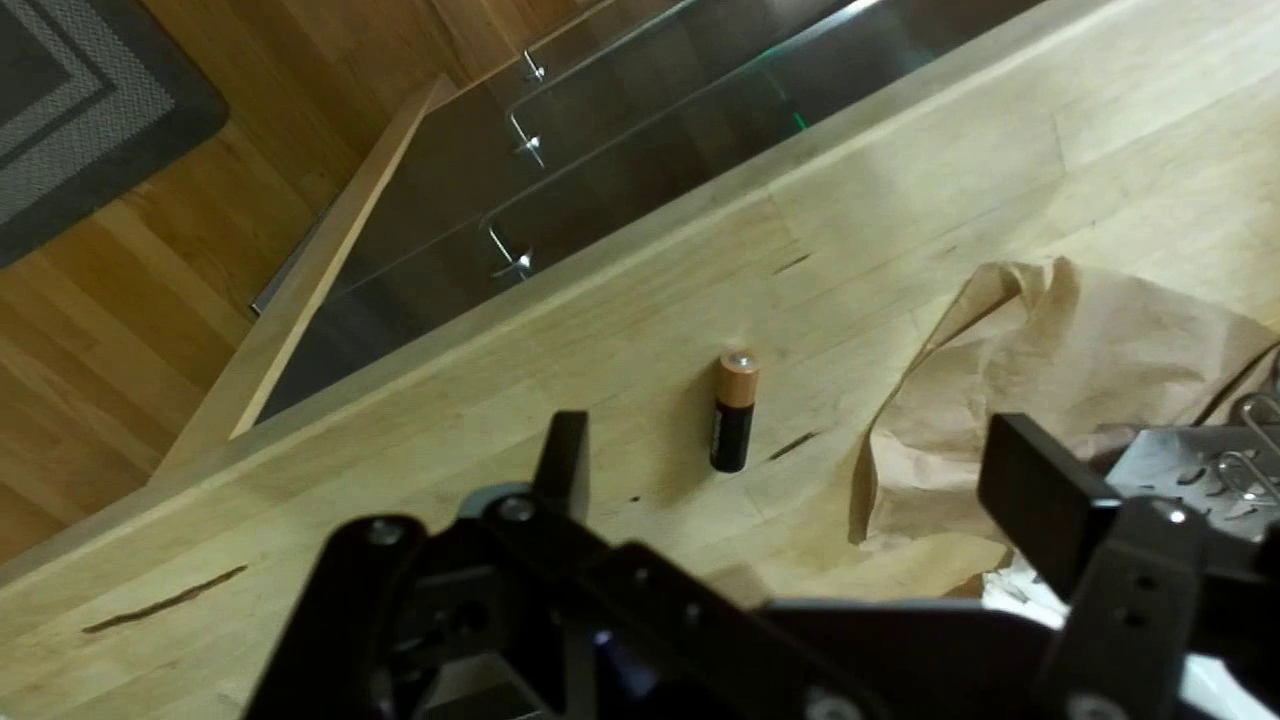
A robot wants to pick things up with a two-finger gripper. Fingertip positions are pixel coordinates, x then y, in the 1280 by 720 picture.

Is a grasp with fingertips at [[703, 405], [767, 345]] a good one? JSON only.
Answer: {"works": false, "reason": "slips"}

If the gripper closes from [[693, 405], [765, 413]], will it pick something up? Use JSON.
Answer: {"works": true}

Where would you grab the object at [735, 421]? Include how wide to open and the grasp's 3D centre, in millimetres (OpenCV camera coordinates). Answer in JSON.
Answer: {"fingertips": [[682, 406], [774, 406]], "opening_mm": 35, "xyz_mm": [31, 16, 272]}

